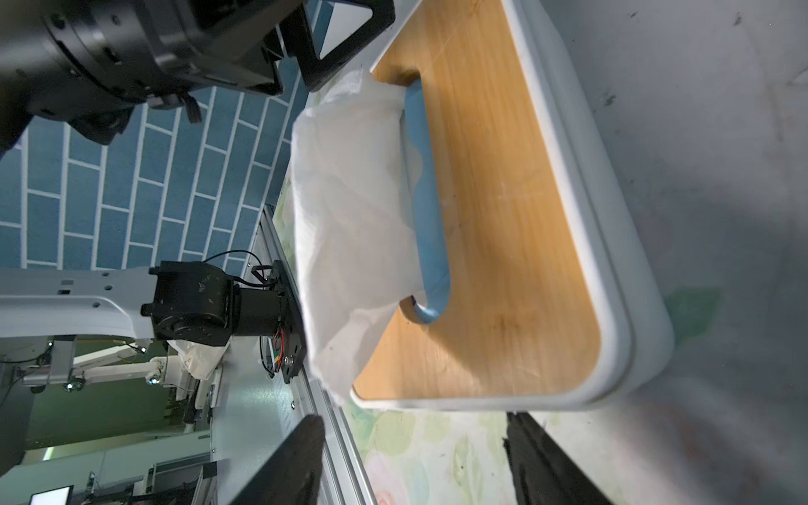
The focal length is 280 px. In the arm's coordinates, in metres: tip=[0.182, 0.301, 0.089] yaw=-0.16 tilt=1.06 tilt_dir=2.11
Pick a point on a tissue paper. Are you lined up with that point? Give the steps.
Tissue paper: pixel (350, 218)
Going straight down, the gripper lands at: (433, 418)
Error right in the picture ≈ -0.010 m
Error up in the picture ≈ 0.066 m
Picture right, in the arm's axes = (cos(yaw), sin(yaw)) = (cos(-0.16), sin(-0.16)) = (0.987, -0.159)
Picture up, in the arm's axes = (-sin(yaw), cos(yaw)) = (0.159, 0.987)
Move = error right · picture right + error up · picture up = -0.010 · (0.987, -0.159) + 0.066 · (0.159, 0.987) = (0.001, 0.067) m
New position = tip + move = (0.182, 0.301) + (0.001, 0.067) = (0.183, 0.368) m
Distance to move = √(0.001² + 0.067²) = 0.067 m
Lined up (within 0.02 m)? 0.067 ≥ 0.02, so no
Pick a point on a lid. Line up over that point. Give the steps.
Lid: pixel (503, 218)
Going straight down, the gripper lands at: (433, 418)
Error right in the picture ≈ 0.035 m
Error up in the picture ≈ 0.061 m
Picture right, in the arm's axes = (cos(yaw), sin(yaw)) = (cos(-0.16), sin(-0.16)) = (0.987, -0.159)
Picture up, in the arm's axes = (-sin(yaw), cos(yaw)) = (0.159, 0.987)
Move = error right · picture right + error up · picture up = 0.035 · (0.987, -0.159) + 0.061 · (0.159, 0.987) = (0.044, 0.055) m
New position = tip + move = (0.182, 0.301) + (0.044, 0.055) = (0.226, 0.356) m
Distance to move = √(0.044² + 0.055²) = 0.070 m
Already lined up (within 0.02 m)? 0.070 ≥ 0.02, so no
